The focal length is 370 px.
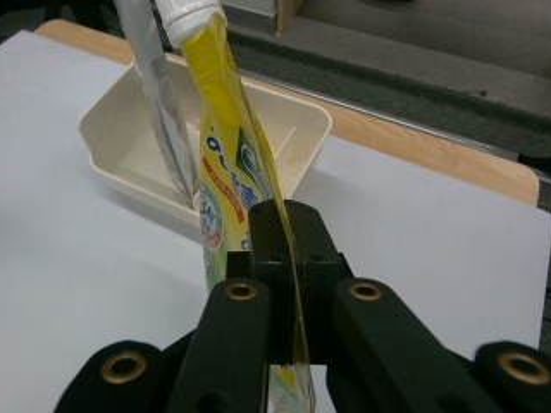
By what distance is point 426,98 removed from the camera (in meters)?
1.36

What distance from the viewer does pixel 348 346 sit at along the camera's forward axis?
0.07 meters

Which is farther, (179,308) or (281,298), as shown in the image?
(179,308)

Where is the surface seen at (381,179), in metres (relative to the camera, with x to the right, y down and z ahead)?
(0.120, -0.031, 0.437)

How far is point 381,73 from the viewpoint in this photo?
1.42 m

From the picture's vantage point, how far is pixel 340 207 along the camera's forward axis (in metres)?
0.42

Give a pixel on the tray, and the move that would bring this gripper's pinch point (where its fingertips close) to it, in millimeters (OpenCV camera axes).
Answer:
(116, 147), offset (-184, -77, 305)

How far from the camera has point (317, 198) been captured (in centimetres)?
42.3

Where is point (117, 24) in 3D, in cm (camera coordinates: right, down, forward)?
(-68.7, -79.4, 157.3)

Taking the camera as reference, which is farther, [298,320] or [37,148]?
[37,148]

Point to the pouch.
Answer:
(228, 172)

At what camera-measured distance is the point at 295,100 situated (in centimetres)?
37.4

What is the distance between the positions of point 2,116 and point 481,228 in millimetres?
612

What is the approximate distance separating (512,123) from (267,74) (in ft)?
2.81

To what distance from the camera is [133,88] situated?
0.41 meters

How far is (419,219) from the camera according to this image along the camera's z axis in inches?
16.21

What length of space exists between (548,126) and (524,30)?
1.671 ft

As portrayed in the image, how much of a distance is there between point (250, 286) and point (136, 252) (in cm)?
34.2
